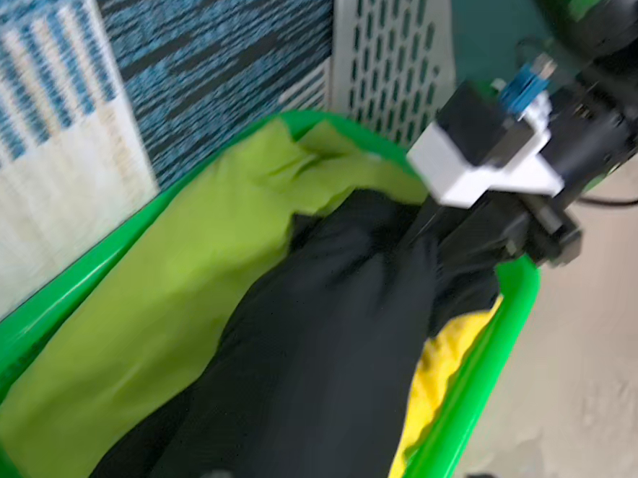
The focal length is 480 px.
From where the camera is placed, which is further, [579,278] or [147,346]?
[579,278]

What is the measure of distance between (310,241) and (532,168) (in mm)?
135

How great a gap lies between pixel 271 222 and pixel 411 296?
0.392 feet

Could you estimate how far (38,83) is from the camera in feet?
0.856

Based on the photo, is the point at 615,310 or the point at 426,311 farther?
the point at 615,310

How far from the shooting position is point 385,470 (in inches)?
8.54

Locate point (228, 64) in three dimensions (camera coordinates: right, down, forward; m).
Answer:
(-0.065, -0.121, 0.362)

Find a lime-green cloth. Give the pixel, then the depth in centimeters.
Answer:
(169, 290), 30.7 centimeters

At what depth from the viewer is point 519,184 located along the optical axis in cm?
23.3

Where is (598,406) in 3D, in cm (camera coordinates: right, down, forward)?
(22.7, 12.7, 37.6)

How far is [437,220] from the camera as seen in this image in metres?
0.281

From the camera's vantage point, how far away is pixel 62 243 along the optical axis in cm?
31.7

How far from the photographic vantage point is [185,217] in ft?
1.101

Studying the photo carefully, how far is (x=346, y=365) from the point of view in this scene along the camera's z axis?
8.84 inches

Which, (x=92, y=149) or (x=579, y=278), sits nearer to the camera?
(x=92, y=149)

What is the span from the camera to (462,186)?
0.213 metres

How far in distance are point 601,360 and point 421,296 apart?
0.816 feet

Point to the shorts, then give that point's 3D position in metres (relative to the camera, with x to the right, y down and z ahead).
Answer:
(318, 364), at (0.001, 0.053, 0.221)

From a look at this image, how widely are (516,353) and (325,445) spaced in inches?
10.18
